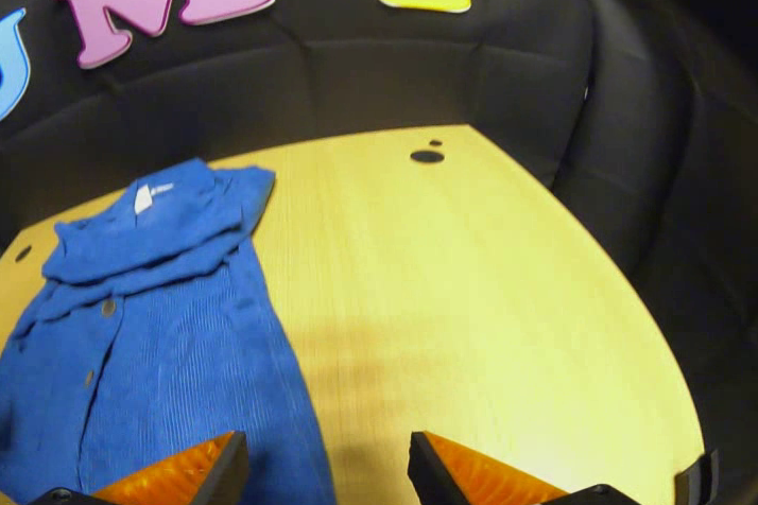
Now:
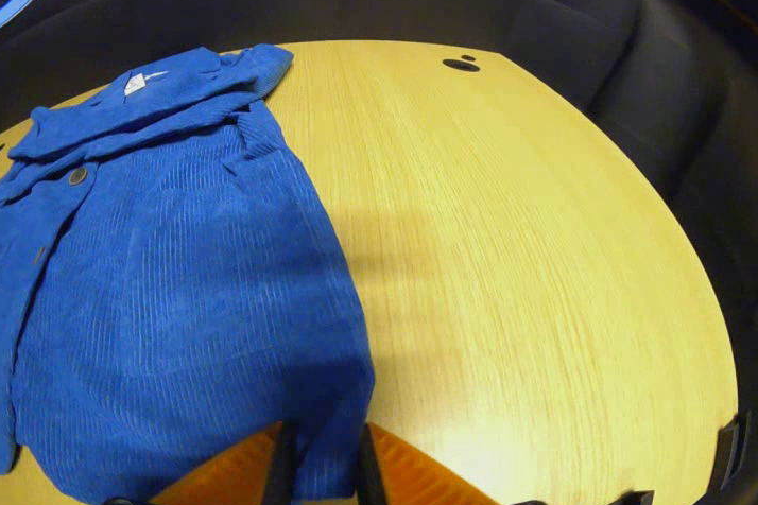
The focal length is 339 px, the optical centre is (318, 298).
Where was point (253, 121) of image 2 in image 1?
[240, 268]
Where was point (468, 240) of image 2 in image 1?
[410, 361]
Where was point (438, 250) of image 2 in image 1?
[385, 373]
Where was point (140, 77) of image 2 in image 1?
[147, 191]
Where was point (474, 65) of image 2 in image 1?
[439, 152]
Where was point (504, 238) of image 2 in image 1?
[442, 353]
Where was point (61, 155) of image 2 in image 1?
[90, 284]
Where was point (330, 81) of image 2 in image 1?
[307, 201]
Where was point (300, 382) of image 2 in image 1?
[285, 475]
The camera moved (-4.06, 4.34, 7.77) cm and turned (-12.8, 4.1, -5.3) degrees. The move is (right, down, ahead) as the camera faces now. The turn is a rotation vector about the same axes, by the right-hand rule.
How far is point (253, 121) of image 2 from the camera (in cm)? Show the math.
Same point in image 1: (240, 268)
Lens distortion: too large to triangulate
Depth ≈ 24.2 cm
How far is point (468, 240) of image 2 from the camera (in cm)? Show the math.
Same point in image 1: (410, 361)
Lens distortion: too large to triangulate
Depth ≈ 19.1 cm
